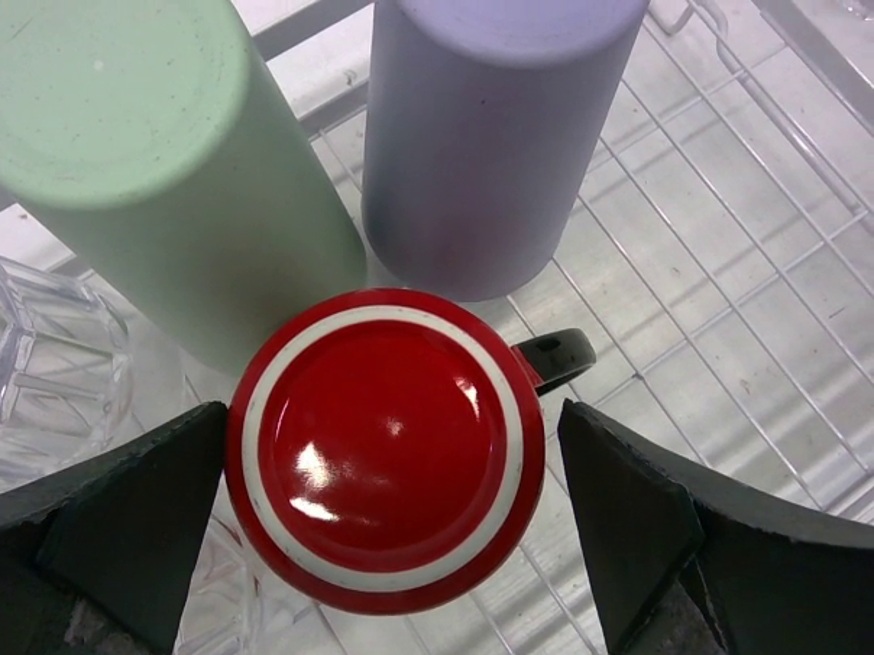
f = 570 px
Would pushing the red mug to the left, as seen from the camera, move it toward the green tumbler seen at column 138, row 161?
yes
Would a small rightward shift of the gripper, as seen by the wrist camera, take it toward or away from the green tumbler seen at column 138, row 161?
away from
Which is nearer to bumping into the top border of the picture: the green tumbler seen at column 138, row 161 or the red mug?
the green tumbler
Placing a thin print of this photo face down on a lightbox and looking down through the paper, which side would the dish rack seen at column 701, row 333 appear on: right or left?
left
